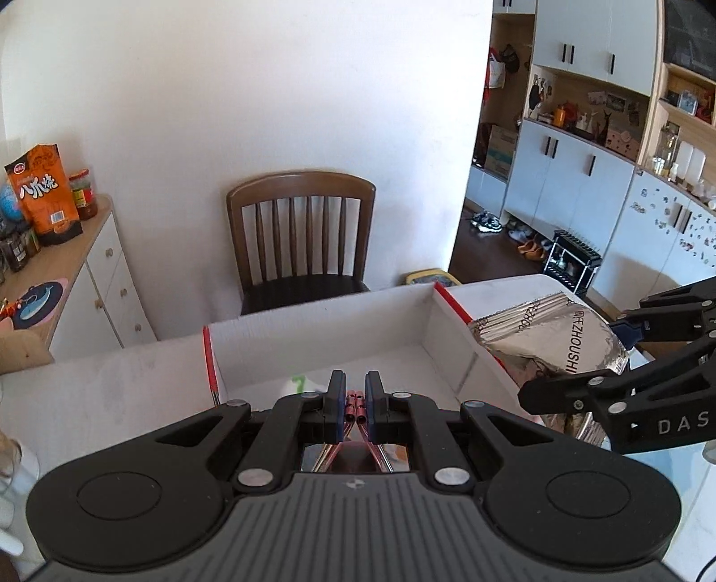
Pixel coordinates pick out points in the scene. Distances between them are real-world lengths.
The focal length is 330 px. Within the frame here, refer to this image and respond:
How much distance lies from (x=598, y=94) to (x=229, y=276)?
269.4cm

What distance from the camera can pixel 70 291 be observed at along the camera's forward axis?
1.574ft

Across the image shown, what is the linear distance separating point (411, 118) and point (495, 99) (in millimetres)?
2076

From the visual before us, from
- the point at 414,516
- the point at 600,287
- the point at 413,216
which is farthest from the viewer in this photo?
the point at 600,287

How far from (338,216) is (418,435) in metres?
1.043

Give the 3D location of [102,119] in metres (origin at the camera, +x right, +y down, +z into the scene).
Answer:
(-0.705, -0.502, 0.638)

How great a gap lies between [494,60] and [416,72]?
2.079 meters

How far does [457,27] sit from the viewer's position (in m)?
0.842

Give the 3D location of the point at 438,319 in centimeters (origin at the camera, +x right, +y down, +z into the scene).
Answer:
(10.8, 2.7, 41.6)

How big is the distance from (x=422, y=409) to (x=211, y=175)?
3.291 feet

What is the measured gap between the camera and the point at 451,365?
16.05 inches

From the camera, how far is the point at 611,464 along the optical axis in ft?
0.166

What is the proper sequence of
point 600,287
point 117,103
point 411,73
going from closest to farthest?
point 117,103
point 411,73
point 600,287

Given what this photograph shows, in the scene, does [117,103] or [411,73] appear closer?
[117,103]

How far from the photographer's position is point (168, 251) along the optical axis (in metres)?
0.971

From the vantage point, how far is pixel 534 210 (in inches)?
88.28

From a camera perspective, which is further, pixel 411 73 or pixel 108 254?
pixel 411 73

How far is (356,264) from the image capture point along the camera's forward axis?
1.155 metres

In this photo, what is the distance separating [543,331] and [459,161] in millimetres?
1236

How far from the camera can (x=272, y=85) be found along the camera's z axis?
80.2 centimetres

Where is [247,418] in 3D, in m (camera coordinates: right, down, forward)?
(-0.031, 0.035, 0.089)

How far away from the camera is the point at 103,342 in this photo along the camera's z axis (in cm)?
61.5

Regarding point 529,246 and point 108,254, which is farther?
point 529,246
